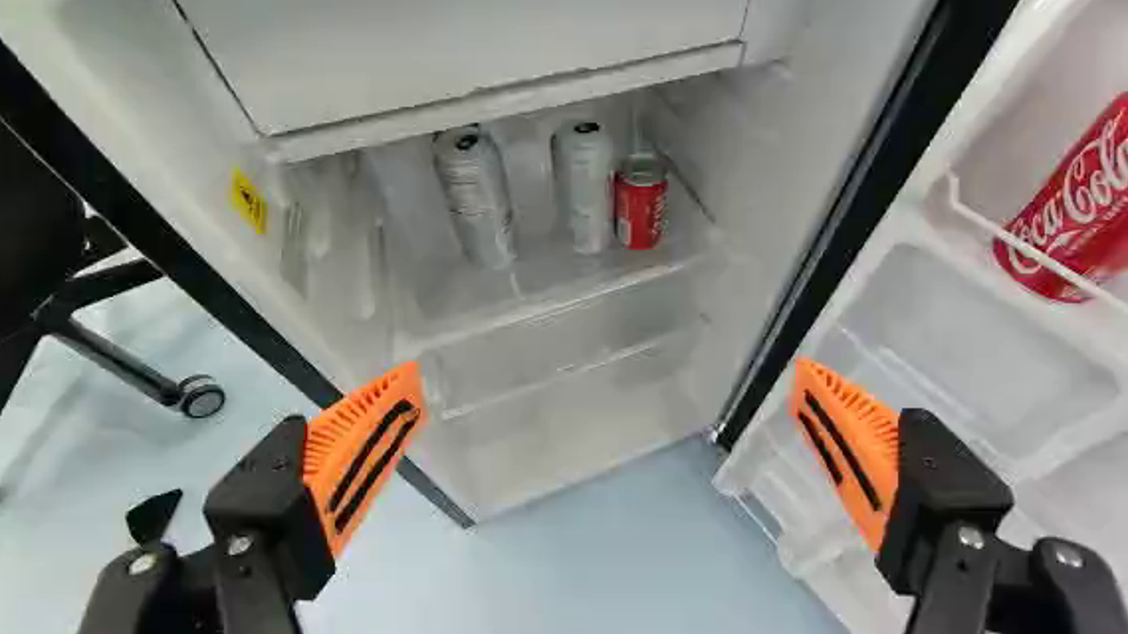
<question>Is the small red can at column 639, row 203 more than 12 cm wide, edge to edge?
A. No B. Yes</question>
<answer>A</answer>
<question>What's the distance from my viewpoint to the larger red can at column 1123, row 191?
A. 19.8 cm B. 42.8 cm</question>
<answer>A</answer>
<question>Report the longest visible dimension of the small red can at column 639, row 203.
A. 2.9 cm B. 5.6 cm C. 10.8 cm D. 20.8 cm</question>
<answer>C</answer>
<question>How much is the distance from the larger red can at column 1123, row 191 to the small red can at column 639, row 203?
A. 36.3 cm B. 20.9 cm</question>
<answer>A</answer>
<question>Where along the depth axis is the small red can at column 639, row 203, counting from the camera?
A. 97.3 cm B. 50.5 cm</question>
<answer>B</answer>
